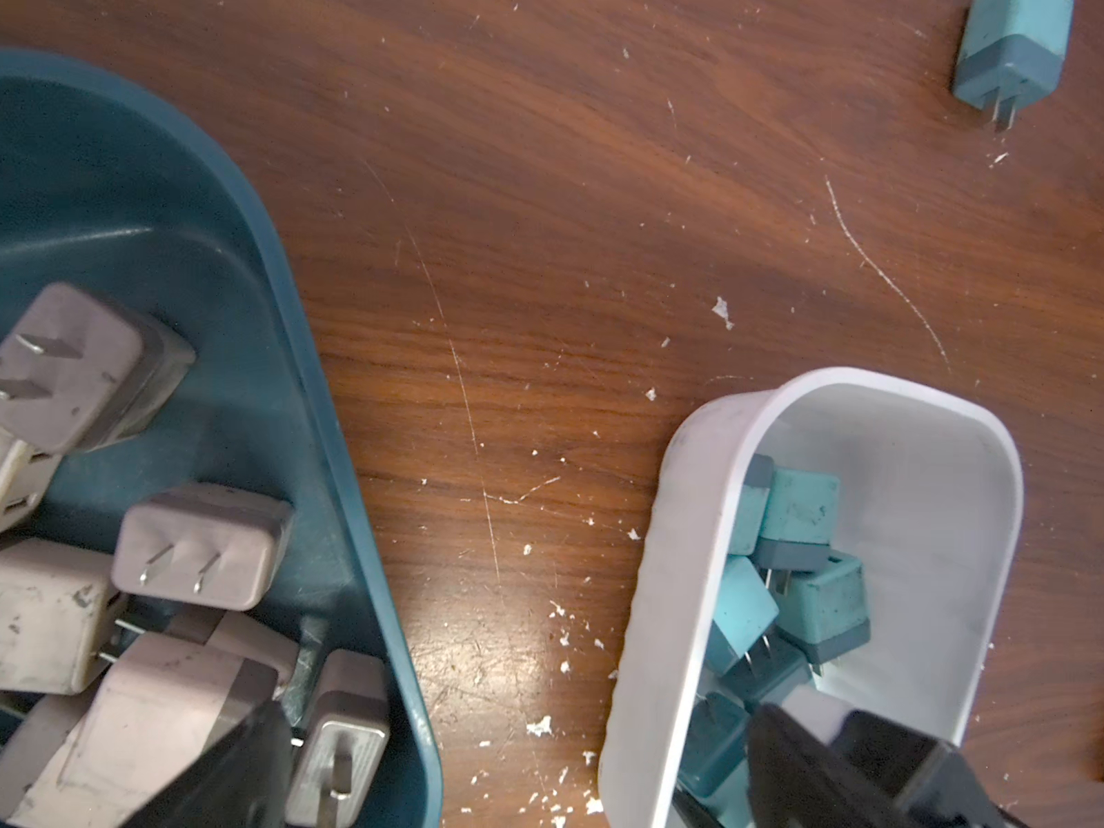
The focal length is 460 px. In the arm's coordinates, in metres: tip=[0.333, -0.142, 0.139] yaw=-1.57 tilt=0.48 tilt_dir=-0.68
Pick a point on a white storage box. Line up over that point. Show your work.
White storage box: at (918, 450)
Where the gripper would land: (429, 522)
Offset right in the image ≈ 0.237 m
Offset up in the image ≈ 0.024 m
Image right, in the arm's axes = (cos(yaw), sin(yaw)) = (cos(-1.57), sin(-1.57)) = (0.001, -1.000)
Image up, in the arm's axes = (-sin(yaw), cos(yaw)) = (1.000, 0.001)
Move = offset right · image right + offset up · image up = 0.237 · (0.001, -1.000) + 0.024 · (1.000, 0.001) = (0.024, -0.237) m
Goal = tip + move = (0.333, -0.142) + (0.024, -0.237) = (0.357, -0.379) m
Distance to move = √(0.024² + (-0.237)²) = 0.238 m
Already lined up (within 0.02 m)? 0.238 ≥ 0.02, so no
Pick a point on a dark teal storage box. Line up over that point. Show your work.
Dark teal storage box: at (25, 174)
Where the gripper would land: (429, 522)
Offset right in the image ≈ -0.116 m
Offset up in the image ≈ 0.115 m
Image right, in the arm's axes = (cos(yaw), sin(yaw)) = (cos(-1.57), sin(-1.57)) = (0.001, -1.000)
Image up, in the arm's axes = (-sin(yaw), cos(yaw)) = (1.000, 0.001)
Move = offset right · image right + offset up · image up = -0.116 · (0.001, -1.000) + 0.115 · (1.000, 0.001) = (0.115, 0.116) m
Goal = tip + move = (0.333, -0.142) + (0.115, 0.116) = (0.448, -0.026) m
Distance to move = √(0.115² + 0.116²) = 0.163 m
Already lined up (within 0.02 m)? 0.163 ≥ 0.02, so no
